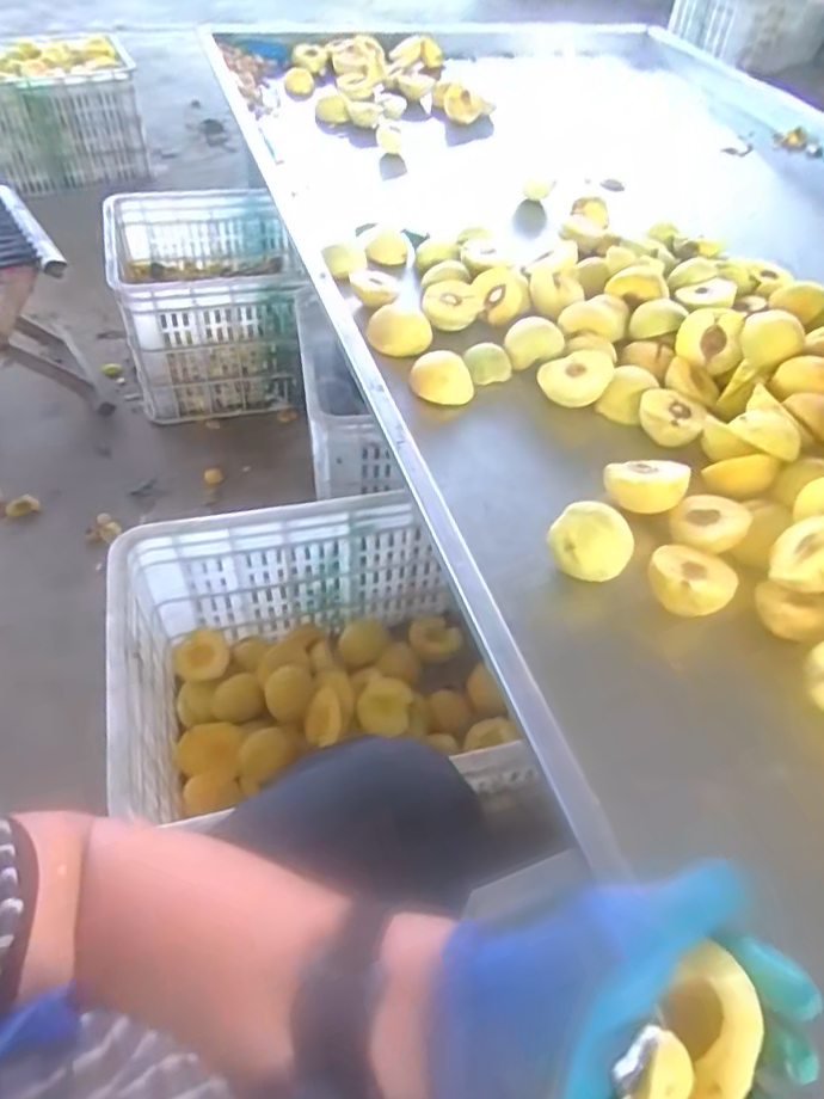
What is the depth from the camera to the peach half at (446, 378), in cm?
78.4
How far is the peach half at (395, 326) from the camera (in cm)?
83.4
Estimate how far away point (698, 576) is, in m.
0.582
